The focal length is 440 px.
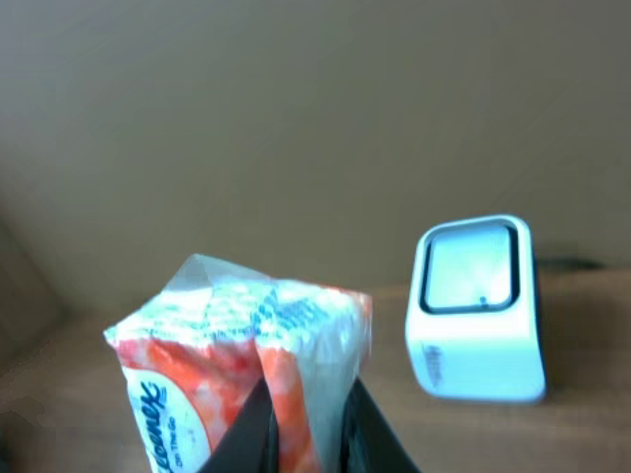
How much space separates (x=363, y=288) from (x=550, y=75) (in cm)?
29.4

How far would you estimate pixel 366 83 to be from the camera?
1.308ft

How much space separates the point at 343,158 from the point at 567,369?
0.883ft

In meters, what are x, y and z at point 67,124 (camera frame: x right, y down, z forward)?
(-0.342, -0.155, 0.602)

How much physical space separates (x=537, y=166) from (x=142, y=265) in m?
0.59

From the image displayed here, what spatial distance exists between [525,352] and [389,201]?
20.9 cm

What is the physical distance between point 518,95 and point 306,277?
0.32 metres

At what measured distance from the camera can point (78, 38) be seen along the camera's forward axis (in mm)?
510

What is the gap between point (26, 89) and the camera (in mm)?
597

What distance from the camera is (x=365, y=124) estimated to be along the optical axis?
0.42 m

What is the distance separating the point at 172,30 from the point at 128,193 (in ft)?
0.85

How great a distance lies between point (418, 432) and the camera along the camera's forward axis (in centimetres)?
32.3

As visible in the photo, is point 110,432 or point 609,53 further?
point 110,432

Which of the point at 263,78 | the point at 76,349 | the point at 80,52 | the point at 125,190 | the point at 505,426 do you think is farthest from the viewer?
the point at 76,349

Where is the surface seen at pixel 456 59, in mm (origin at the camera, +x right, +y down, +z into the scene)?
(114, -144, 357)

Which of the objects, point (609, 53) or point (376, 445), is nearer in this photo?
point (376, 445)

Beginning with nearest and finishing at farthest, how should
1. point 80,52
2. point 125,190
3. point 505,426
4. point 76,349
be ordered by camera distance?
point 505,426 < point 80,52 < point 125,190 < point 76,349

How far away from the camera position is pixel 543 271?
42.2cm

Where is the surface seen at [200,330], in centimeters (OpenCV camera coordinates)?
(-2.3, 1.9, 8.9)

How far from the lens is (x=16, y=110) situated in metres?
0.63

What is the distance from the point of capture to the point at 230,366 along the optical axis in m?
0.09

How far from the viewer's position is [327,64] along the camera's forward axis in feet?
1.33

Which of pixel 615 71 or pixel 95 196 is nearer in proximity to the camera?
pixel 615 71
